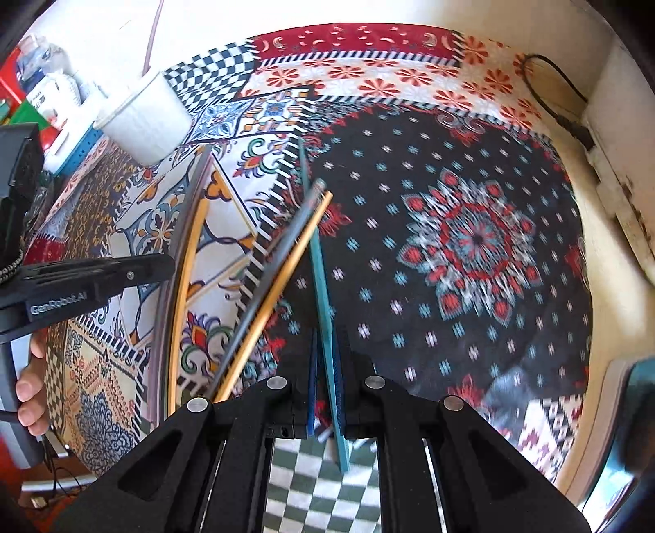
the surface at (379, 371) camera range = 12.9 centimeters
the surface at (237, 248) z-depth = 16.7 centimeters
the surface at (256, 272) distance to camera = 15.9 centimeters
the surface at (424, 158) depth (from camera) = 16.2 centimeters
